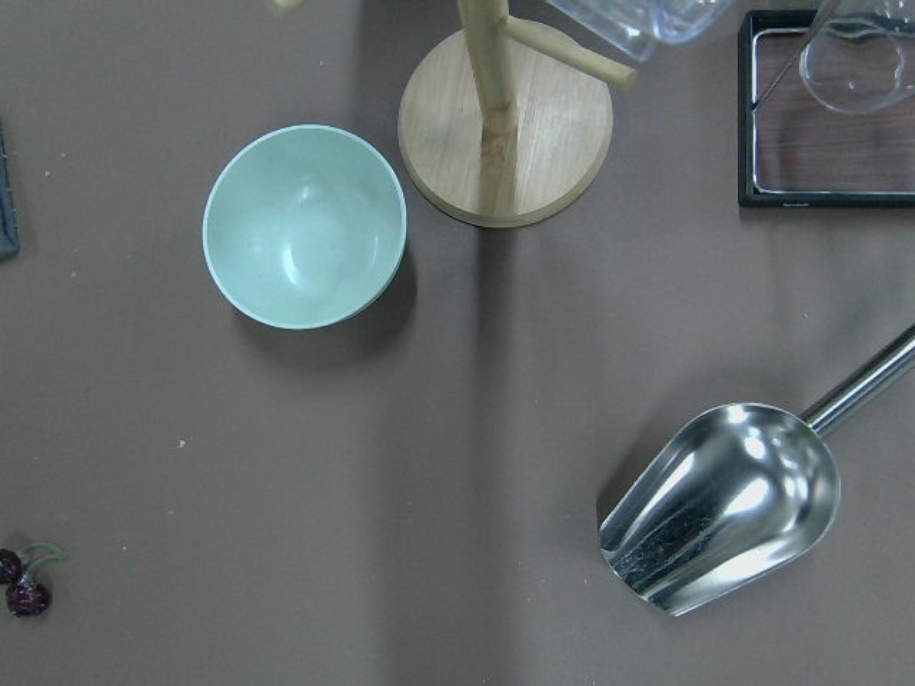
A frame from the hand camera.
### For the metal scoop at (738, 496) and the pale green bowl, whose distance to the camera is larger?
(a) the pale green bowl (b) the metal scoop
a

